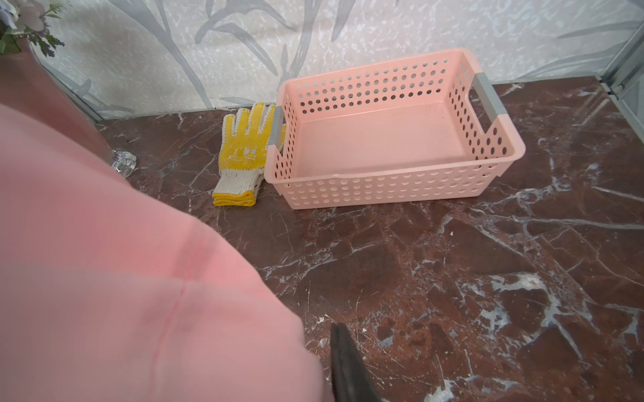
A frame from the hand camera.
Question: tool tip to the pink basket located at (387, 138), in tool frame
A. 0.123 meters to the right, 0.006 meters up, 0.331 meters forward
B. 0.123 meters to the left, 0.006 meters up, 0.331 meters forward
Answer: A. 0.123 meters to the right, 0.006 meters up, 0.331 meters forward

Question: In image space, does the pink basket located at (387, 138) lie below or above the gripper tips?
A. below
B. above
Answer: B. above

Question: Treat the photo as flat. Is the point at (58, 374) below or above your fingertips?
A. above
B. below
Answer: B. below

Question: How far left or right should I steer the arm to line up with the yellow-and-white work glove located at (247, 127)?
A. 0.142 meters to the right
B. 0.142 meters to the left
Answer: B. 0.142 meters to the left

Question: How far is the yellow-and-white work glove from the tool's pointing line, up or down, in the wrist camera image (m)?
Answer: 0.009 meters up

